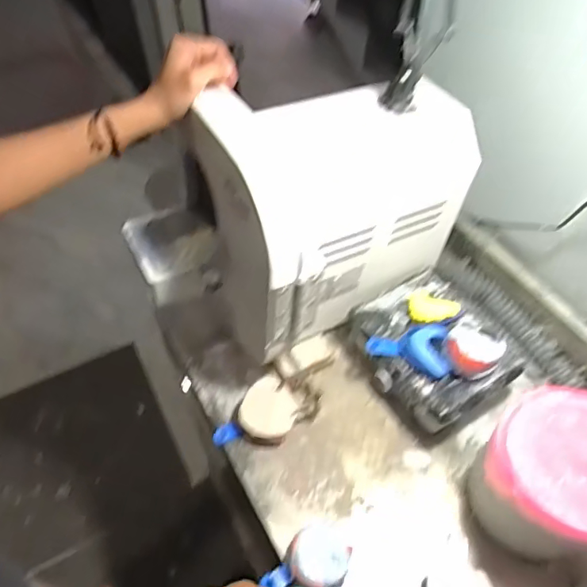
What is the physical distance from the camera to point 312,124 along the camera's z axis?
63.0 cm

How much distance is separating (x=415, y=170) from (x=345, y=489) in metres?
0.43

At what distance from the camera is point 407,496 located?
2.159ft

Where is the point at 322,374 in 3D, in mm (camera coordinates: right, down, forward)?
(45, 126, 775)

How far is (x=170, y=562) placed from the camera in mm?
1389

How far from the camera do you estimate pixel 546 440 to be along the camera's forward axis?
534mm

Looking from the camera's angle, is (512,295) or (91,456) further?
(91,456)

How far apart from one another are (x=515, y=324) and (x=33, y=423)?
58.26 inches

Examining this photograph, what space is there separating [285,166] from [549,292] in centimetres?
44.6

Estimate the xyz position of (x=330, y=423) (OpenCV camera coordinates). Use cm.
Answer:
(5.3, 18.7, 72.2)

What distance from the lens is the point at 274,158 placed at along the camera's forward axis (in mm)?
610

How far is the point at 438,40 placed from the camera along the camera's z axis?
1.808ft

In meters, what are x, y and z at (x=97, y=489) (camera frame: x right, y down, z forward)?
(-0.589, 0.592, 1.510)

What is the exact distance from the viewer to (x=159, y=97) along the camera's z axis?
56.3cm

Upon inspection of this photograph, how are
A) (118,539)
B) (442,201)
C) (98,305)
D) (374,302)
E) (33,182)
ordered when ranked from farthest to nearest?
(98,305)
(118,539)
(374,302)
(442,201)
(33,182)

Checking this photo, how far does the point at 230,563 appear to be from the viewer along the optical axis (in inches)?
52.42

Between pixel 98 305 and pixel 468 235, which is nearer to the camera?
pixel 468 235

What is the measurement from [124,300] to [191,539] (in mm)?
889

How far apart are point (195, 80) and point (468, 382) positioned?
504 millimetres

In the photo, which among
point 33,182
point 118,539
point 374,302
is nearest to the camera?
point 33,182

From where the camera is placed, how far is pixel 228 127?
0.59 metres

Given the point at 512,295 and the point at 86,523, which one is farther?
the point at 86,523

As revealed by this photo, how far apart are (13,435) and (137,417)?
1.223ft
